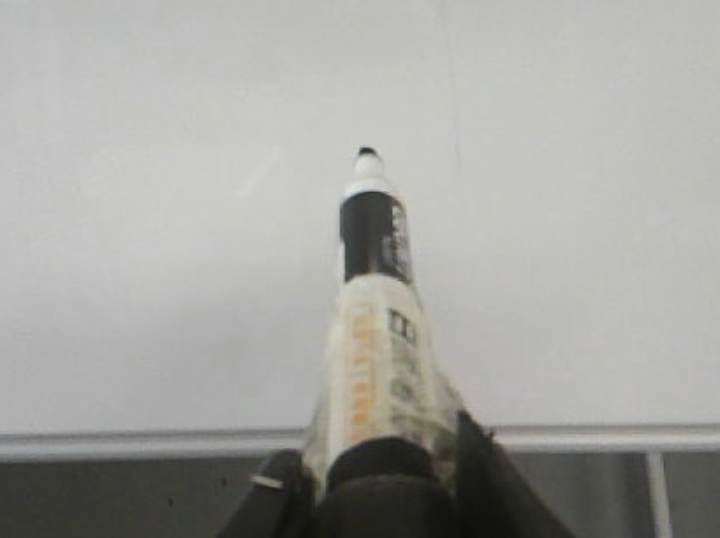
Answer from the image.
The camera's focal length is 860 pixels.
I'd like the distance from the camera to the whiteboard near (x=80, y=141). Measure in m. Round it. Looks like 0.32 m.
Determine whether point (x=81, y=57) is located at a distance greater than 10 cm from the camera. yes
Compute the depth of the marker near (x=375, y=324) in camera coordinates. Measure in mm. Approximately 129 mm.
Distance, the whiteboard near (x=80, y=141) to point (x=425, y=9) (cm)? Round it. It's about 13 cm.
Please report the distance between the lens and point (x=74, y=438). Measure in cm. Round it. Point (x=74, y=438) sits about 42 cm away.
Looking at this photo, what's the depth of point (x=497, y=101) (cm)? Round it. It's about 31 cm away.
